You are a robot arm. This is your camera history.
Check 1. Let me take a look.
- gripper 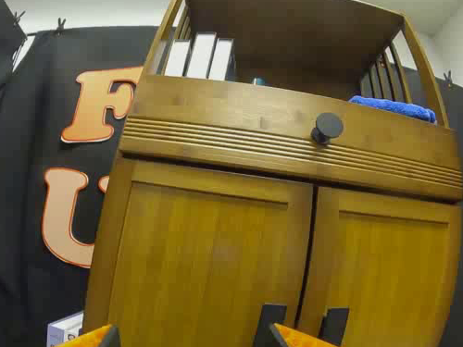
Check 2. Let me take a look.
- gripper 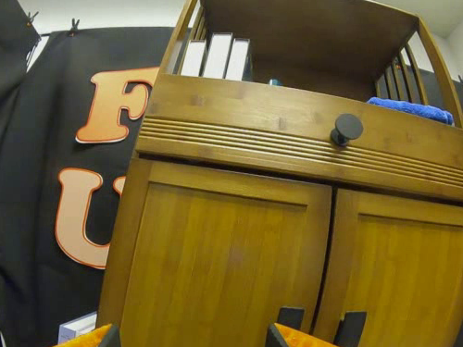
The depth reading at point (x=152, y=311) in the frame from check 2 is 34 cm.
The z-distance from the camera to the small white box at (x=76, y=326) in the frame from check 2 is 44 cm.
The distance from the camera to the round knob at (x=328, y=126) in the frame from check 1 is 38 cm.
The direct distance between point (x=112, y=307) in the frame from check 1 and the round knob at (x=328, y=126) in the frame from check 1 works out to 40 cm.
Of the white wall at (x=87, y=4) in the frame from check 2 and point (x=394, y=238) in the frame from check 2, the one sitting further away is the white wall at (x=87, y=4) in the frame from check 2.
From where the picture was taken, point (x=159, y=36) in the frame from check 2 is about 100 cm away.
